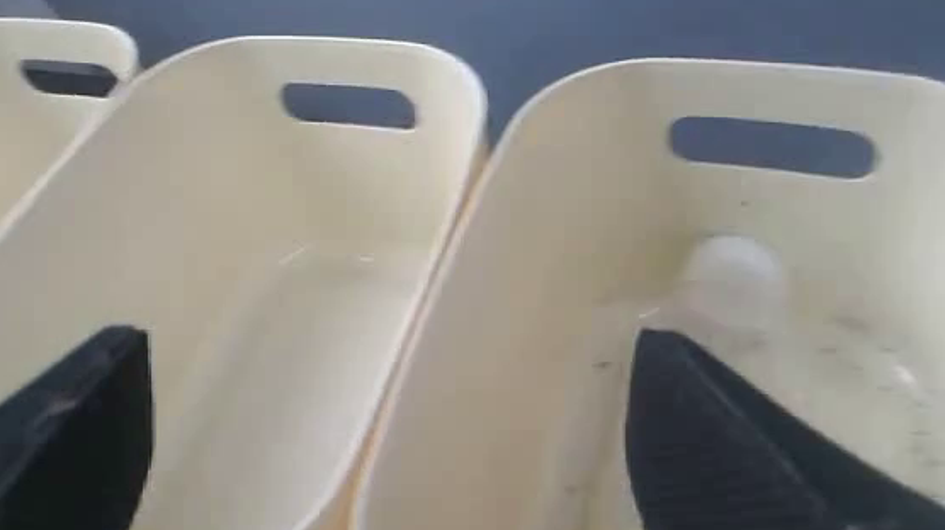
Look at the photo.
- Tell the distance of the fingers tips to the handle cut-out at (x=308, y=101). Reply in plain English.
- 34.0 cm in a straight line.
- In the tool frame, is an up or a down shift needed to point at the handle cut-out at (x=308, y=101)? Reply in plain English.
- Move the gripper down.
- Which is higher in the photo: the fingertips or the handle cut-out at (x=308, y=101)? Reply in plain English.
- In the photo, the handle cut-out at (x=308, y=101) appears higher than the fingertips.
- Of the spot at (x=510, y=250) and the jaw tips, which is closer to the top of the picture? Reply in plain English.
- The spot at (x=510, y=250) is nearer the top of the picture than the jaw tips.
